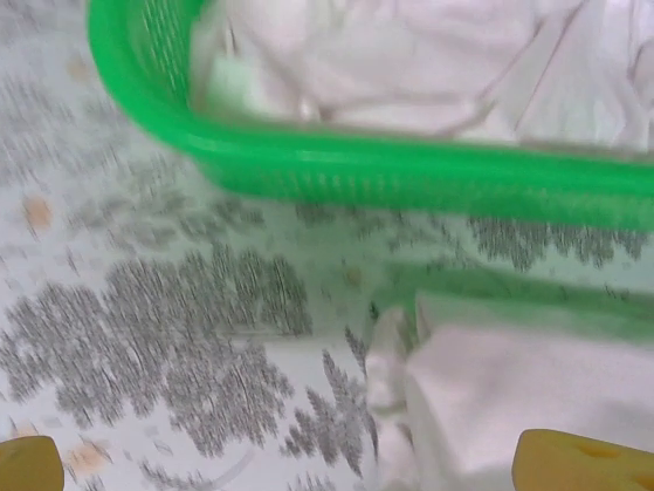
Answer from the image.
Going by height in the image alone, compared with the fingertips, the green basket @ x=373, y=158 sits higher.
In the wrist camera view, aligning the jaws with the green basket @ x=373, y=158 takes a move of 3.2 cm right and 4.2 cm up.
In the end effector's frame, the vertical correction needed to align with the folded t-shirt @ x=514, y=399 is 6.1 cm down.
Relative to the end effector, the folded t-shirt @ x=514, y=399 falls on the right.
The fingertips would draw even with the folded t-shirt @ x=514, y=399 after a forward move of 9.0 cm.
